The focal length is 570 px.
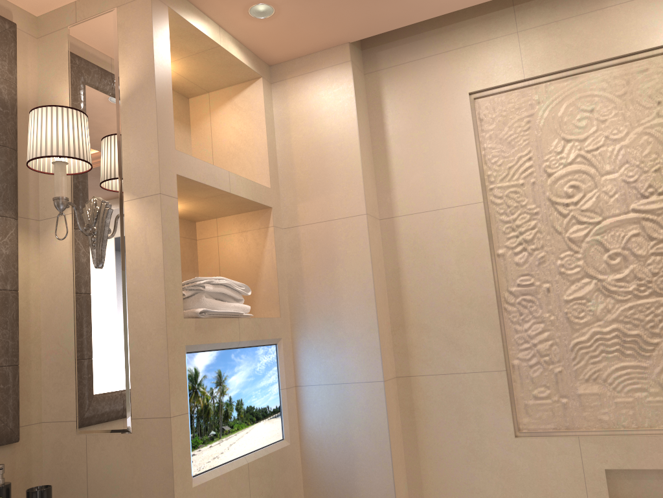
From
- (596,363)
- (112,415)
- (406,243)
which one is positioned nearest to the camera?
(112,415)

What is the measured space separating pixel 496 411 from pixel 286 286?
936mm

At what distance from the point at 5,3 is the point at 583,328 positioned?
2.25m

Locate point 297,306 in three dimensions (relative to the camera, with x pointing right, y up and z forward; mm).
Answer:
(-137, -231, 2318)

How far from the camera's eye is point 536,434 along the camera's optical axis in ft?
6.78

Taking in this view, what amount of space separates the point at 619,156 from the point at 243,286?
4.72 ft

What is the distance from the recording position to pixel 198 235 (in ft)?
8.06

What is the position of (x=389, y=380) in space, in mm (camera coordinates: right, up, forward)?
(222, -504, 2198)

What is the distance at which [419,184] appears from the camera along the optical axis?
2323mm

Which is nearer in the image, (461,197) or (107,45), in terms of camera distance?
(107,45)

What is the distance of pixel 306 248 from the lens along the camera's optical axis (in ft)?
7.64

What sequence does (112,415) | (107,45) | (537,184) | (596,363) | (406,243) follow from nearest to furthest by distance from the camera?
(112,415), (107,45), (596,363), (537,184), (406,243)

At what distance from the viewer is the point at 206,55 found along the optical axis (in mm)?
2193

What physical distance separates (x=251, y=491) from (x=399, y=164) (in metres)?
1.35

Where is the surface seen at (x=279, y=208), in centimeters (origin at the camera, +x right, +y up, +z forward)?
(-22, 17, 238)

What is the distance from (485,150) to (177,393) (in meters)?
1.46

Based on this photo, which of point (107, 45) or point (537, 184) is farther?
point (537, 184)

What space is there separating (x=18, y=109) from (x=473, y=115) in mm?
1637

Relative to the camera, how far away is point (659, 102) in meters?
2.03

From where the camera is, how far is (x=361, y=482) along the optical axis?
2.14 metres

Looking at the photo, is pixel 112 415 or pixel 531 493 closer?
pixel 112 415

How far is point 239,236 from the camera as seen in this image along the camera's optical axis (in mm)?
2373

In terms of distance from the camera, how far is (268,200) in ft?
7.55
